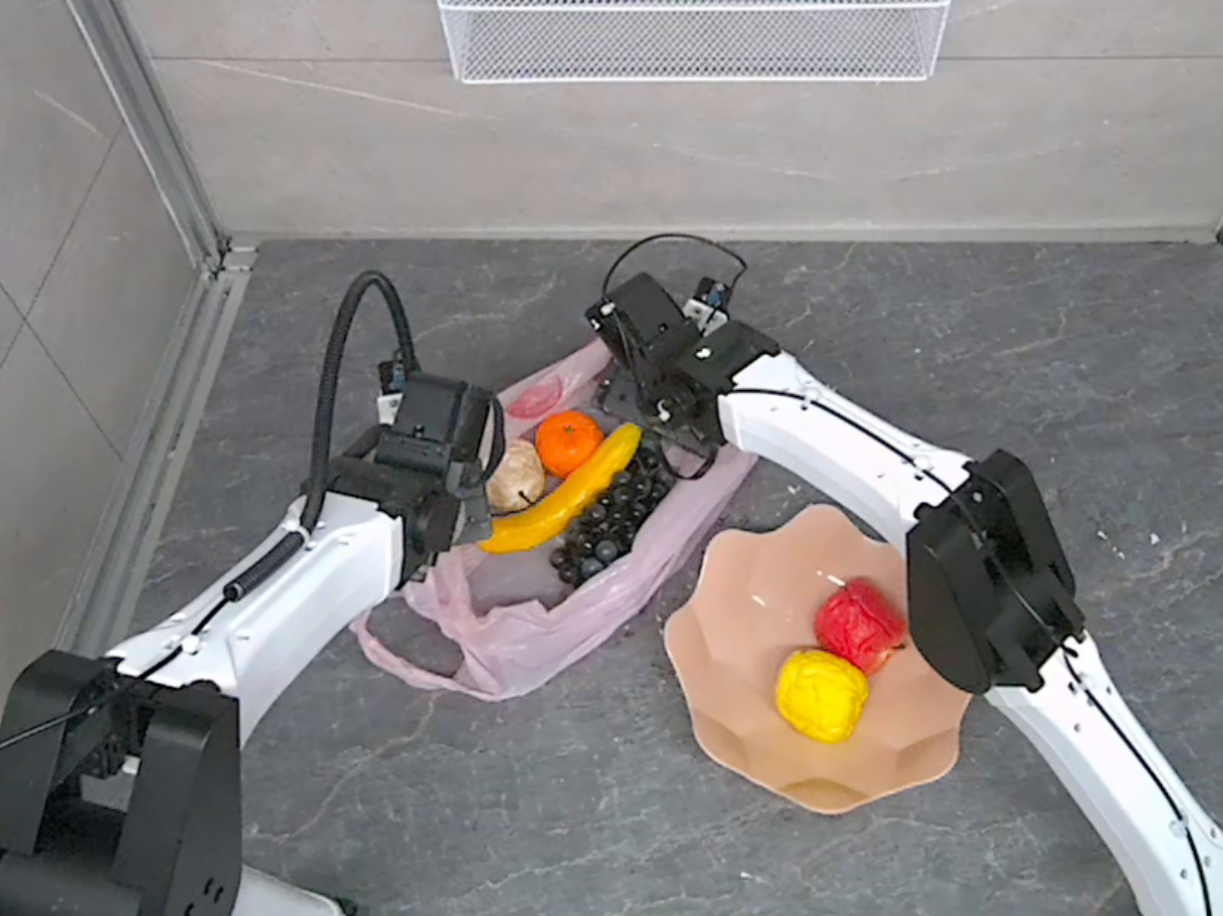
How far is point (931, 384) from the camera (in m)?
1.106
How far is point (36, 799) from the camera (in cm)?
43.9
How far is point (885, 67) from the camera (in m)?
0.976
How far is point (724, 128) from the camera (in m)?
1.161
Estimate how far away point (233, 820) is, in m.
0.467
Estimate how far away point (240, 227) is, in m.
1.271
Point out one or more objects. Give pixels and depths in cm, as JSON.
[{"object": "yellow fake lemon", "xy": [816, 688], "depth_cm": 83.8}]
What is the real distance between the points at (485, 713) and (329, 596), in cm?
36.7
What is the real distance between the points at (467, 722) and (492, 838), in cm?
9.3
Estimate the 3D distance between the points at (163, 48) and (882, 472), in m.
0.849
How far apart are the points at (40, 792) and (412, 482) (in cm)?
25.6
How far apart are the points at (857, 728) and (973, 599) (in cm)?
28.2
